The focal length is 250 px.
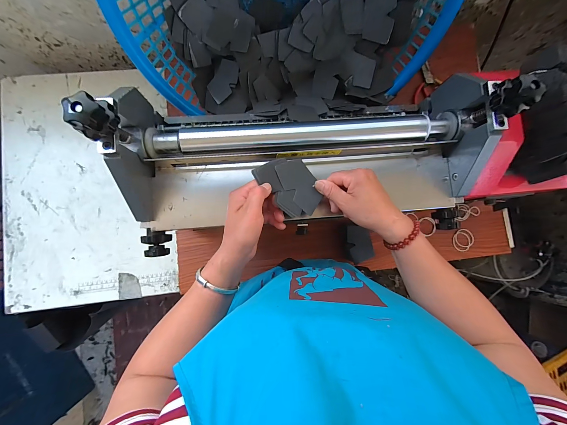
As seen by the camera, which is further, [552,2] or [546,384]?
[552,2]

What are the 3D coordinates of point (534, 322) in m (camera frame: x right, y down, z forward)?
(1.164, 0.509, 1.142)

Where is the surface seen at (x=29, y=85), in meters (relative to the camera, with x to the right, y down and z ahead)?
(-0.593, -0.296, 0.576)

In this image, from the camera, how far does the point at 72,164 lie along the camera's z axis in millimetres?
573

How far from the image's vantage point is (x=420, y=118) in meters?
0.395

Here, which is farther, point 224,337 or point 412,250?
point 412,250

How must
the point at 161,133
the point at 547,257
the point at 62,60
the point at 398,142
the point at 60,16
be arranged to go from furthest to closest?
1. the point at 547,257
2. the point at 62,60
3. the point at 60,16
4. the point at 398,142
5. the point at 161,133

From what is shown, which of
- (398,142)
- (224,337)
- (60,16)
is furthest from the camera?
(60,16)

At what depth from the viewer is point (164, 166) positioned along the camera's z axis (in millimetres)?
397

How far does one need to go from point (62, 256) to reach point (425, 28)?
869 millimetres

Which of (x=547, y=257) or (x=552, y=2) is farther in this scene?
(x=547, y=257)

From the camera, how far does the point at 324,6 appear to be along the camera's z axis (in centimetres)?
46.5

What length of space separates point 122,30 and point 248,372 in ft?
1.631

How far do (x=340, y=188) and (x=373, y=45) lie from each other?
0.342 m

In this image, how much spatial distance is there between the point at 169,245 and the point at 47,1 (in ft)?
1.813

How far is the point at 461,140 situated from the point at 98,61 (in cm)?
87.7

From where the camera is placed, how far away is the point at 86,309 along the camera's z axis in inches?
22.09

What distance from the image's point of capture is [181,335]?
304mm

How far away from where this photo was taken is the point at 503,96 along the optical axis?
31.8cm

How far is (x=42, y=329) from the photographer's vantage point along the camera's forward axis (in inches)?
21.70

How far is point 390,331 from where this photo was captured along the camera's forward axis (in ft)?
0.661

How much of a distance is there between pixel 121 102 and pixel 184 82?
0.685ft

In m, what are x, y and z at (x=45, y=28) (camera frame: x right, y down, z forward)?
(-0.533, -0.411, 0.552)
